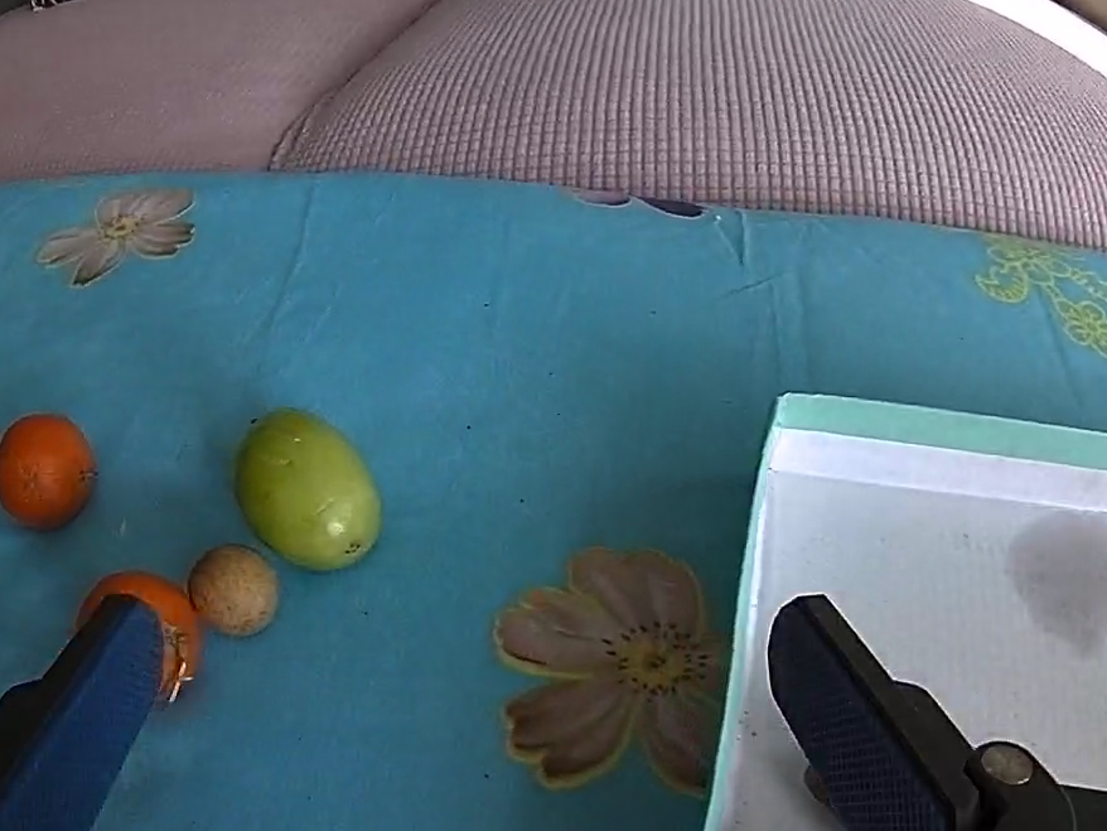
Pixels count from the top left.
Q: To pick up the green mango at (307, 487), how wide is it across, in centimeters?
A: 3.7 centimeters
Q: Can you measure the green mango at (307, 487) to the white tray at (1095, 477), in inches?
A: 9.5 inches
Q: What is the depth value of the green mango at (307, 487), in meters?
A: 0.206 meters
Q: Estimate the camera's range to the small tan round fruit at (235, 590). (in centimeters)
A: 19.8 centimeters
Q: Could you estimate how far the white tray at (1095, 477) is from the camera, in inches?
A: 7.1 inches
